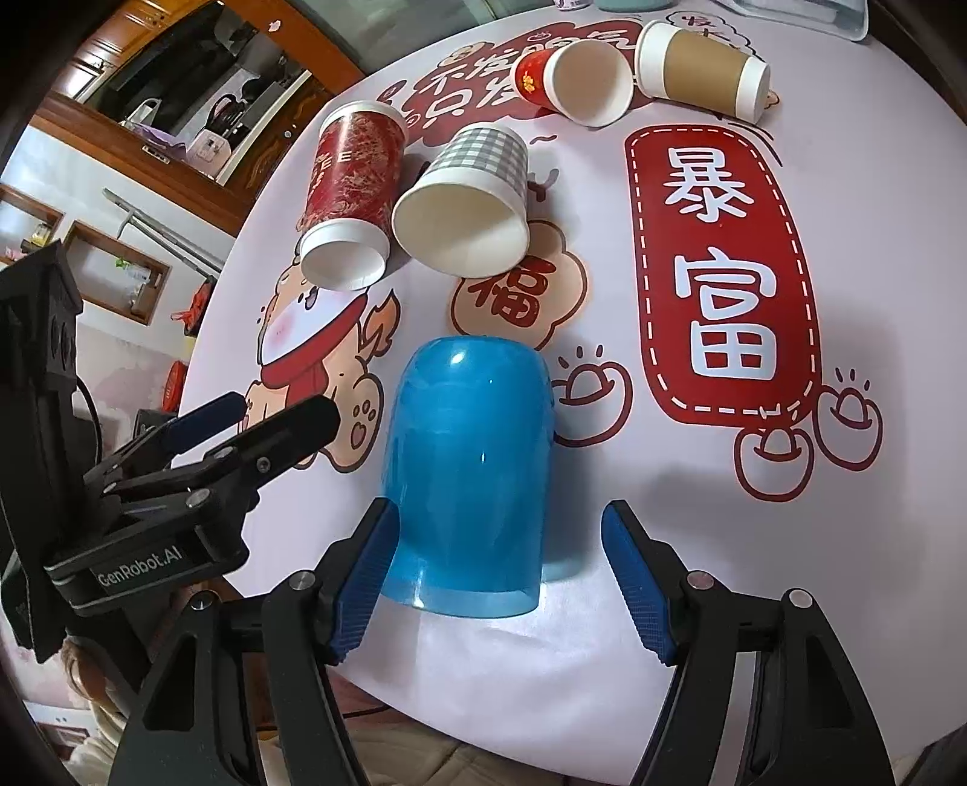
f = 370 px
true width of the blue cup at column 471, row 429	6.0 cm
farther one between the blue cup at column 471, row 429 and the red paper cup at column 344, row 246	The red paper cup
